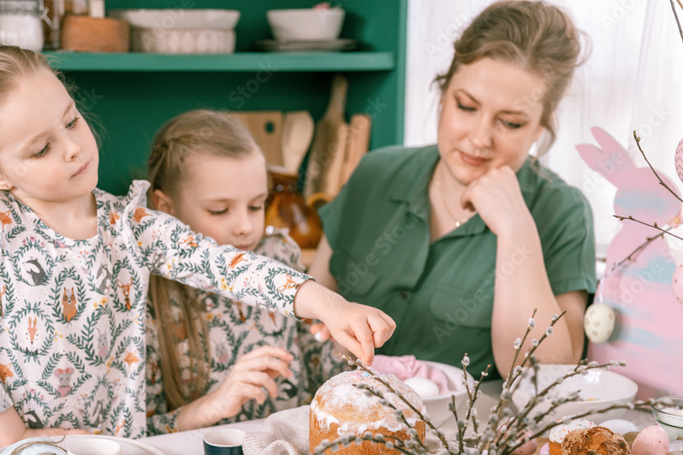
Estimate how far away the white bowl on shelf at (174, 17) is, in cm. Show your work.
Edge pixels: (110, 16), (240, 16)
Actual size ≈ 37.1 cm
Size in pixels = 240 - 110 = 130 px
Focal length ≈ 750 px
Distance = focal length * actual size / size in pixels = 750 * 37.1 / 130 = 214.0 cm
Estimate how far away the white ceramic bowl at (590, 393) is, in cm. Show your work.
Edge pixels: (513, 392), (634, 397)
Actual size ≈ 22.3 cm
Size in pixels = sqrt((634 - 513)^2 + (397 - 392)^2) = 121 px
Distance = focal length * actual size / size in pixels = 750 * 22.3 / 121 = 138.2 cm
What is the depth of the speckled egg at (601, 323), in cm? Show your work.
Edge pixels: (599, 302), (599, 343)
Actual size ≈ 8.2 cm
Size in pixels = 343 - 302 = 41 px
Distance = focal length * actual size / size in pixels = 750 * 8.2 / 41 = 150.0 cm
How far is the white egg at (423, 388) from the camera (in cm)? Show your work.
Edge pixels: (403, 380), (439, 393)
Actual size ≈ 6.4 cm
Size in pixels = sqrt((439 - 403)^2 + (393 - 380)^2) = 38 px
Distance = focal length * actual size / size in pixels = 750 * 6.4 / 38 = 126.3 cm
